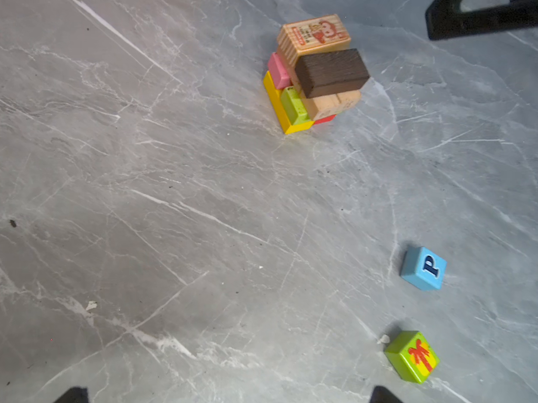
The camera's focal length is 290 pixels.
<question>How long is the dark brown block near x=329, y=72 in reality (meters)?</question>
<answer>0.063 m</answer>
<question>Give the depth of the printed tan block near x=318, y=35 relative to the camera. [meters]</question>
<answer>0.253 m</answer>
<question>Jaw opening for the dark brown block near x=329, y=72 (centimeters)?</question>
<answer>3.4 cm</answer>
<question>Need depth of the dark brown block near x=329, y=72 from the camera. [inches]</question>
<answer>9.6 in</answer>
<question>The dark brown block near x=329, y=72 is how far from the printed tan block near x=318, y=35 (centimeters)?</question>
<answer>3.7 cm</answer>
